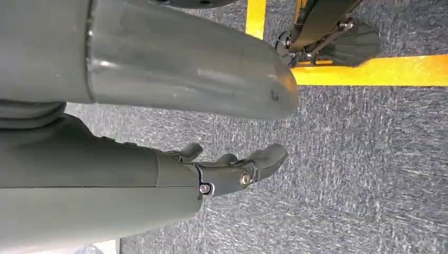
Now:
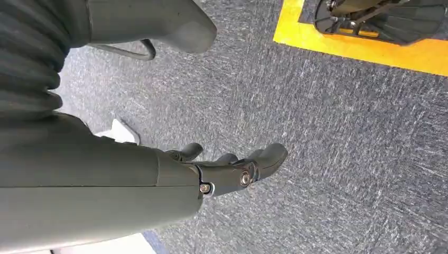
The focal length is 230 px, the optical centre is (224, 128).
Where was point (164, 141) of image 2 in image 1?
hidden
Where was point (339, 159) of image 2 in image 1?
[331, 179]
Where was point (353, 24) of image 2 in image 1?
[309, 55]
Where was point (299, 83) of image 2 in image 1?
hidden
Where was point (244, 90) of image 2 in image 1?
[224, 132]
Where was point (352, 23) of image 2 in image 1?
[308, 55]
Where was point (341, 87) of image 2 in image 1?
[313, 111]
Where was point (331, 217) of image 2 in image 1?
[339, 243]
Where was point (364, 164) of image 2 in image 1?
[355, 179]
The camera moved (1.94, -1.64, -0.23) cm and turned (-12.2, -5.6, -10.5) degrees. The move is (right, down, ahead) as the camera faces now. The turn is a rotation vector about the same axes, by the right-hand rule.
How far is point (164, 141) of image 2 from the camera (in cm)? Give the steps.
Same point in image 1: hidden, so can't triangulate
Depth ≈ 107.8 cm
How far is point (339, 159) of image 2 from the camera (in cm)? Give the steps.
Same point in image 1: (331, 179)
Lens distortion: small
Without the rotation = (331, 179) rotated by (12.2, 5.6, 10.5) degrees = (348, 152)
Parallax in x = 348 - 339 = 9 px, too small to triangulate
Depth ≈ 57.5 cm
